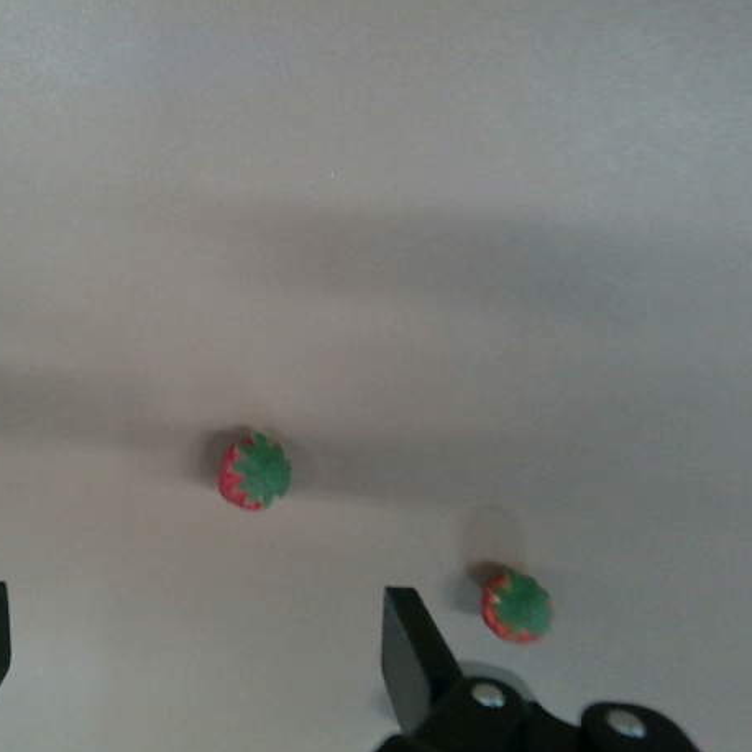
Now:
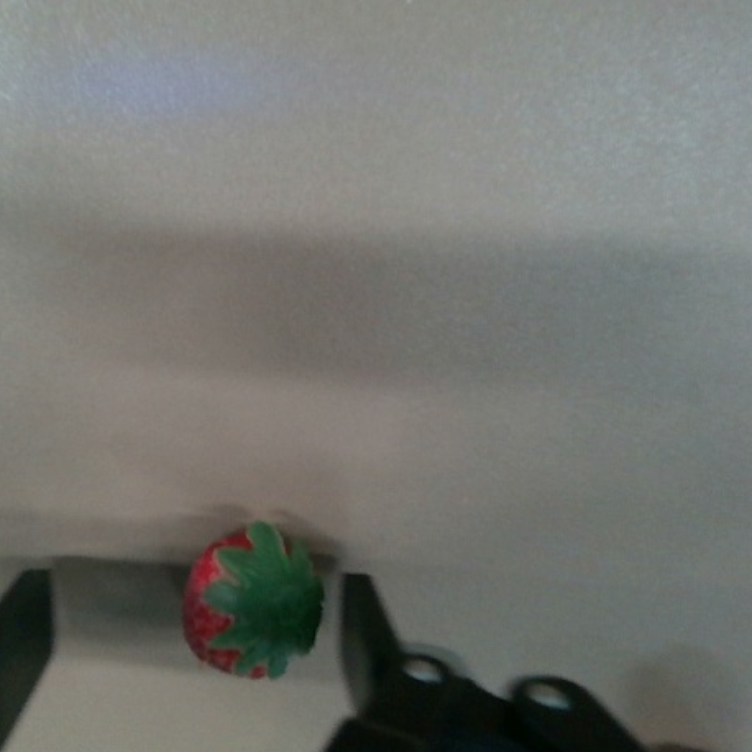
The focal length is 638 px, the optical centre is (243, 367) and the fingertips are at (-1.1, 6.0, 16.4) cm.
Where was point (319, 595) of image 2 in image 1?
[289, 470]
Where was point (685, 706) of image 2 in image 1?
[494, 537]
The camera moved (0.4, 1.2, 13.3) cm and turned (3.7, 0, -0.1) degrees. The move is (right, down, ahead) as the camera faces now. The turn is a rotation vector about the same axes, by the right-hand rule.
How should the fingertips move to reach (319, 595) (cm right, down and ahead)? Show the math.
Same point in image 1: (289, 470)
Lens distortion: small
With the camera's turn undone = (289, 470) rotated by (-3.7, 0, 0.1) degrees = (289, 513)
Shift in y = 513 - 595 = -82 px
Pixels from centre = 513 - 367 = 146 px
Depth = (focal length * move down - pixels from centre * move ahead) / shift = (638 * 1.2 - 146 * 13.3) / (-82) = (765.6 - 1941.8) / (-82) = -1176.2 / (-82) = 14.3 cm
Right of the camera = (x - centre x) * depth / focal length = (319 - 243) * 14.3 / 638 = 1.7 cm
Down from the camera = (y - centre y) * depth / focal length = (595 - 367) * 14.3 / 638 = 5.1 cm
From the fingertips = (right, down, depth) - fingertips = (1.7, 5.1, 14.3) - (-1.1, 6.0, 16.4) = (2.8, -0.9, -2.1) cm
Would closing now pinch that exact spot? maybe
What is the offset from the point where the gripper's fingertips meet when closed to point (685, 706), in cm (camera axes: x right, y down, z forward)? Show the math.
Same point in image 1: (494, 537)
Lens distortion: small
With the camera's turn undone = (494, 537) rotated by (-3.7, 0, 0.1) degrees = (499, 582)
Shift in x = 499 - 685 = -186 px
Pixels from centre = 499 - 243 = 256 px
Depth = (focal length * move right - pixels from centre * move ahead) / shift = (638 * 0.4 - 256 * 13.3) / (-186) = (255.2 - 3404.8) / (-186) = -3149.6 / (-186) = 16.9 cm
Right of the camera ~ 11.8 cm
Down from the camera ~ 9.1 cm
From the fingertips = (right, down, depth) - fingertips = (11.8, 9.1, 16.9) - (-1.1, 6.0, 16.4) = (12.9, 3.1, 0.5) cm
Would closing now pinch that exact spot? no
